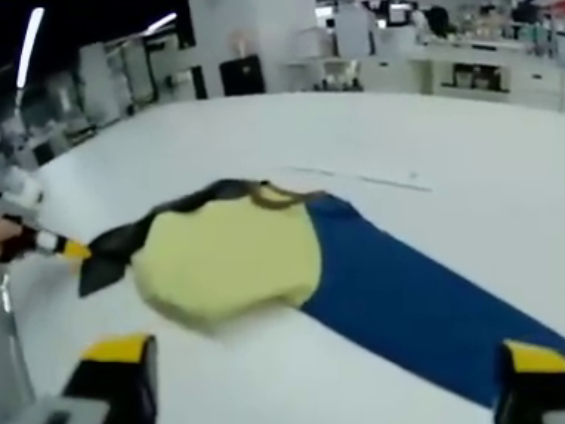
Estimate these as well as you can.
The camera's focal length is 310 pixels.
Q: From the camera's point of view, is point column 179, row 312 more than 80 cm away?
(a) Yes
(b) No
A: b
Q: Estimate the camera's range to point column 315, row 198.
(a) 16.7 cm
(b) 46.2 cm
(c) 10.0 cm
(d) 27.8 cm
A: b
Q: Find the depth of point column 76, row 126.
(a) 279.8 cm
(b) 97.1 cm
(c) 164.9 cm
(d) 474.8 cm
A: d
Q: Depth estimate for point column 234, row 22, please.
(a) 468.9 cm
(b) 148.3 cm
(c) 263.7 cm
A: c
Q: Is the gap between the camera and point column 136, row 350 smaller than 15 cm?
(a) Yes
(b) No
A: a
